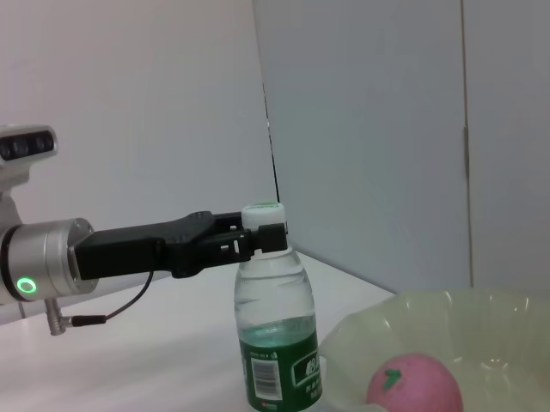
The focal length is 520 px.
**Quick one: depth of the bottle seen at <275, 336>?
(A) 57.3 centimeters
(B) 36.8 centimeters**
(B) 36.8 centimeters

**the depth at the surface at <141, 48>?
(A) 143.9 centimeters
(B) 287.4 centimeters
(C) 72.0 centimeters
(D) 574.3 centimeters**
(C) 72.0 centimeters

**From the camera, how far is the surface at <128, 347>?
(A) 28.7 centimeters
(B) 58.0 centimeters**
(B) 58.0 centimeters

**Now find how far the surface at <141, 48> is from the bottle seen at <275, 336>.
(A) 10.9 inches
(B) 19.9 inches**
(B) 19.9 inches

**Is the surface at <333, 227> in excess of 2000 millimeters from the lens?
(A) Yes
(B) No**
(B) No

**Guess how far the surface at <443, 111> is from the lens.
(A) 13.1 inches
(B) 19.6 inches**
(B) 19.6 inches

